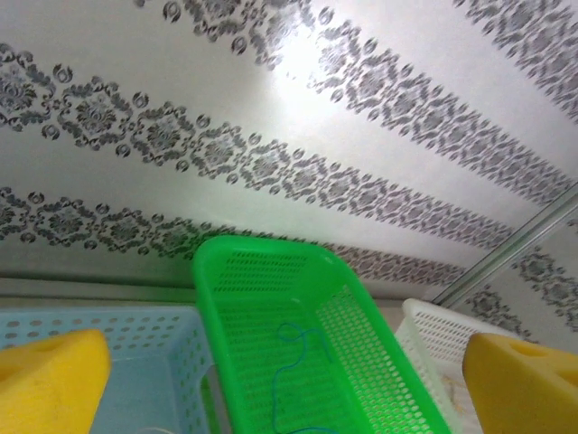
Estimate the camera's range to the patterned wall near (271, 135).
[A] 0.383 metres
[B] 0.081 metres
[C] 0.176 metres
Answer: A
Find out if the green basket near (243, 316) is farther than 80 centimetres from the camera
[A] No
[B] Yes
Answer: A
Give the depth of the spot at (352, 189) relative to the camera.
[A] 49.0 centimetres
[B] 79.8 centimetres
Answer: A
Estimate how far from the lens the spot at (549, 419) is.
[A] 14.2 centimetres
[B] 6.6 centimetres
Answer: B
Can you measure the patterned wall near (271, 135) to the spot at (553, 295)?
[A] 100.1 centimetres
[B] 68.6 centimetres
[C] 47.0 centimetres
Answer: B
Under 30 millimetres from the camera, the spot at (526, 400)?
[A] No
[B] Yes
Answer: A
